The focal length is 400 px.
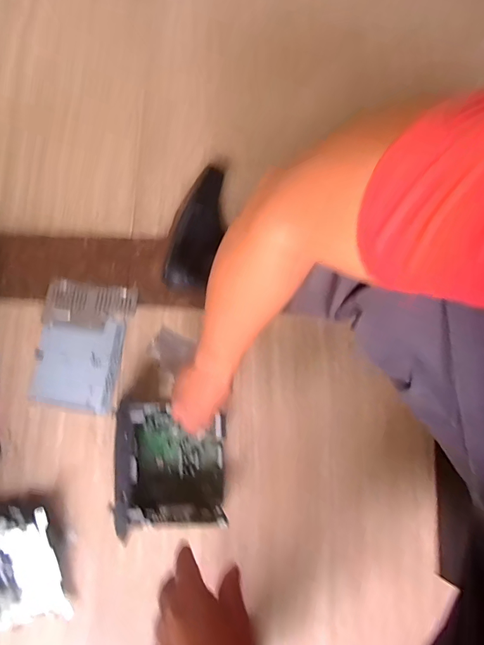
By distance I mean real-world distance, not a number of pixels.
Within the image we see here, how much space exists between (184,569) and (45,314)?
558 millimetres

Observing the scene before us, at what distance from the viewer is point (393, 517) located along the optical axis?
0.70m

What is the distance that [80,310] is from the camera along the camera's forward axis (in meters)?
0.74

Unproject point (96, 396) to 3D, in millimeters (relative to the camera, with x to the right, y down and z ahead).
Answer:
(-270, 134, 701)

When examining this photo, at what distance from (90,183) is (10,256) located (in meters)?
0.22

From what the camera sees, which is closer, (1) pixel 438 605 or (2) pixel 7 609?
(2) pixel 7 609

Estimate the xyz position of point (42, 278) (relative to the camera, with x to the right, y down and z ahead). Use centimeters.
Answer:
(-38.4, -8.7, 72.6)

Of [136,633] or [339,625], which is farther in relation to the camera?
[339,625]

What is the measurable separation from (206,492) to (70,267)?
488mm

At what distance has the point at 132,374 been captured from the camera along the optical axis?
2.307 ft

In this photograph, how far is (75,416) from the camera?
70.4cm

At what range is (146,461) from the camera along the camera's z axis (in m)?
0.64

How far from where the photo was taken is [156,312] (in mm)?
756

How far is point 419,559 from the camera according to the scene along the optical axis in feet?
2.25

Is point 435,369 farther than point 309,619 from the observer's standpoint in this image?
No

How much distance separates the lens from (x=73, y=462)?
2.192ft

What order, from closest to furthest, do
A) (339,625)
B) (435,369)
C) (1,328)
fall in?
(435,369), (339,625), (1,328)

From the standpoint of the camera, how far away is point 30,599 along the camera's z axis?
578 mm

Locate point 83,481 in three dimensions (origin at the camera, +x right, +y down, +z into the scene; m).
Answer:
(-0.276, 0.274, 0.652)

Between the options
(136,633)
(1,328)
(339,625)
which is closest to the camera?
(136,633)

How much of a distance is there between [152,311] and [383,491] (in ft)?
1.70

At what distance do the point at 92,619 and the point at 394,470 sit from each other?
0.55 m

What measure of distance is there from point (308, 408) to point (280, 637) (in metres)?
0.35
